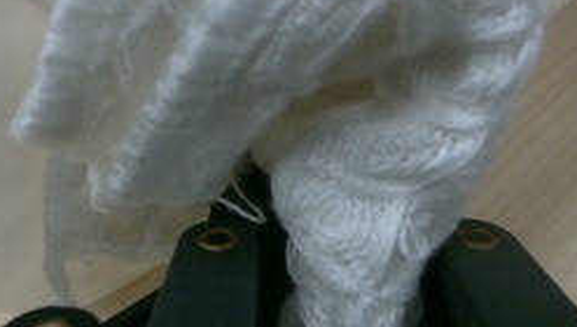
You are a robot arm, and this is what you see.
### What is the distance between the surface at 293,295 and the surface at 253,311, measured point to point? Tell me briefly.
That's roughly 0.016m.

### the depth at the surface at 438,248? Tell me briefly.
The camera is 0.075m from the surface at 438,248.

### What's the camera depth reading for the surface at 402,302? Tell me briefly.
It's about 0.072m away.

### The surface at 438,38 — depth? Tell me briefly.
Approximately 0.062m.

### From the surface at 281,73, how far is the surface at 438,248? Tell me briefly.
Approximately 0.034m.

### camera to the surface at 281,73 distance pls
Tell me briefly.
Close to 0.063m.

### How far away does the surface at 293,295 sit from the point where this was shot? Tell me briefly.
Looks like 0.077m.

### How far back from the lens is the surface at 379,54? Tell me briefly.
Roughly 0.064m from the viewpoint.

